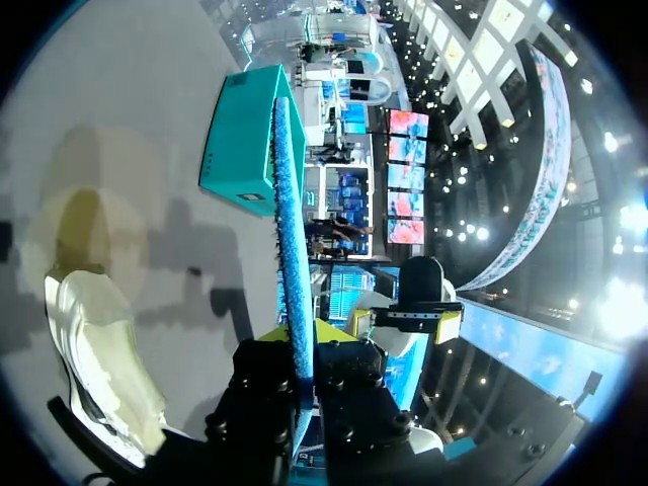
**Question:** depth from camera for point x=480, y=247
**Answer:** 13.6 ft

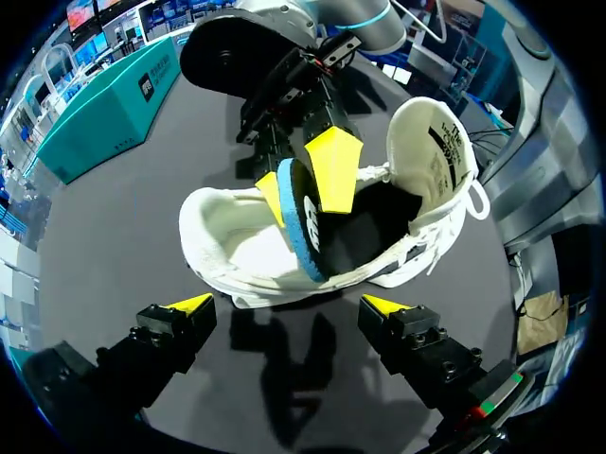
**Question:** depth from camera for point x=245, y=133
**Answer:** 0.5 ft

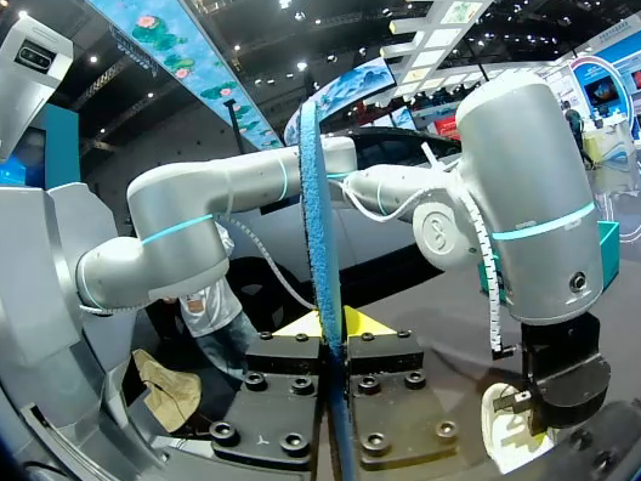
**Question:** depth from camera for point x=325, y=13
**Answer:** 13.4 ft

